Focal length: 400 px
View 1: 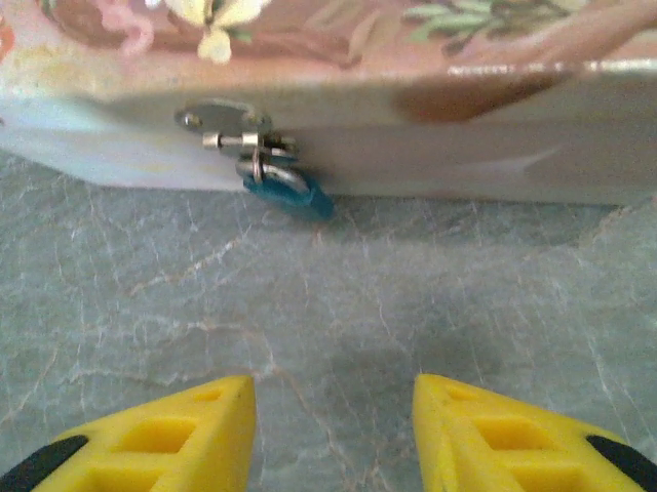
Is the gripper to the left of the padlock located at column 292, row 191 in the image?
No.
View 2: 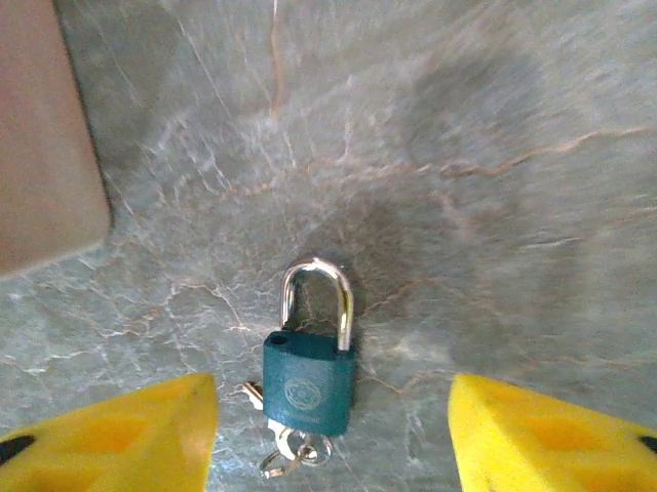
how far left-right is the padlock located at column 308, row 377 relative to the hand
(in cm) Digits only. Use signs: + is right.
-0.7
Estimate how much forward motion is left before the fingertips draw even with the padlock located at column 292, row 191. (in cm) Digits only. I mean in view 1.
5.0
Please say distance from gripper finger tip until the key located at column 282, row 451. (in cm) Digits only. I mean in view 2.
4.7
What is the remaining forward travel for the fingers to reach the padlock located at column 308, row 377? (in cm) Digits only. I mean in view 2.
1.0
